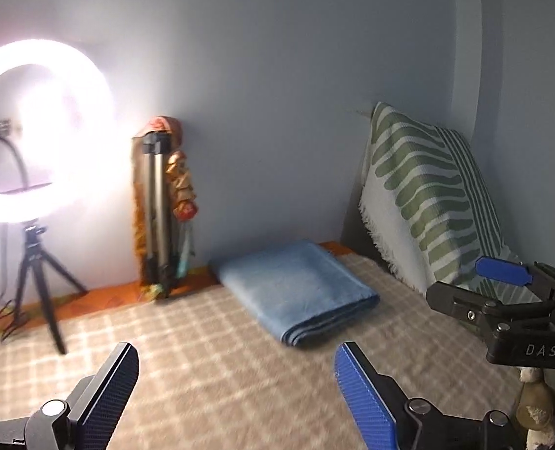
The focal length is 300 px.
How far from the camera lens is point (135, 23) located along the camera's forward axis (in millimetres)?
357

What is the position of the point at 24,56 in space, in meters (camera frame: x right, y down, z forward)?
(-0.282, -0.216, 0.223)

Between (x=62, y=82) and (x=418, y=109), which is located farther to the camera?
(x=418, y=109)

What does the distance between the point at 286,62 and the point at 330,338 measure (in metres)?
0.504

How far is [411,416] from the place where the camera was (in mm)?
63

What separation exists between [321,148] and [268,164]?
13.8cm

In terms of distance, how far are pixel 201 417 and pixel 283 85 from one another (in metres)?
0.563

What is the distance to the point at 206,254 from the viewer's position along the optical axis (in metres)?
0.592

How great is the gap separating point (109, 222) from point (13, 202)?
0.607 feet

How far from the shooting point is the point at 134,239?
0.490 m

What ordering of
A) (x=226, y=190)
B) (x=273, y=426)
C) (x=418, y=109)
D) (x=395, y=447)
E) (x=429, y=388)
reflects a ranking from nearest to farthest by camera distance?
(x=395, y=447), (x=273, y=426), (x=429, y=388), (x=226, y=190), (x=418, y=109)

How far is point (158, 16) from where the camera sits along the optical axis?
372 mm

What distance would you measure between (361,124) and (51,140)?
2.115ft

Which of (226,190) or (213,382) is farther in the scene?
(226,190)

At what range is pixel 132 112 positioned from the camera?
1.367 ft

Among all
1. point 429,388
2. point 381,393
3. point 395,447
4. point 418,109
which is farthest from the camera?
point 418,109

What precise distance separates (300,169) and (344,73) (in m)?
0.248

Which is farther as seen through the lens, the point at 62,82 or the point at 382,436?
the point at 62,82

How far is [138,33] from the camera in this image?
0.368 metres

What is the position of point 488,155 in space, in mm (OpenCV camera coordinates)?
(869, -310, 1008)

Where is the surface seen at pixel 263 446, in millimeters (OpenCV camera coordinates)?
(-9, 240, 268)

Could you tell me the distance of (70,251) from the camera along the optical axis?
43.0cm

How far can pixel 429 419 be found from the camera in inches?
2.38
